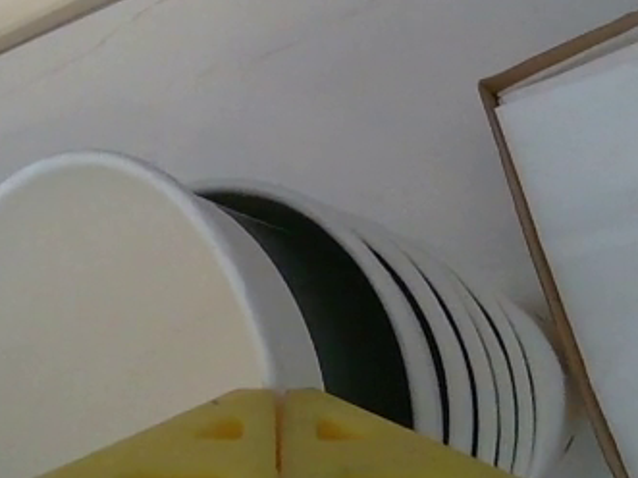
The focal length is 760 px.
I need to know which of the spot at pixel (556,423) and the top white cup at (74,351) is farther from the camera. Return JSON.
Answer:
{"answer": "spot at pixel (556,423)"}
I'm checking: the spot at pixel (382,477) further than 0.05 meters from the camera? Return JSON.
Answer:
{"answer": true}
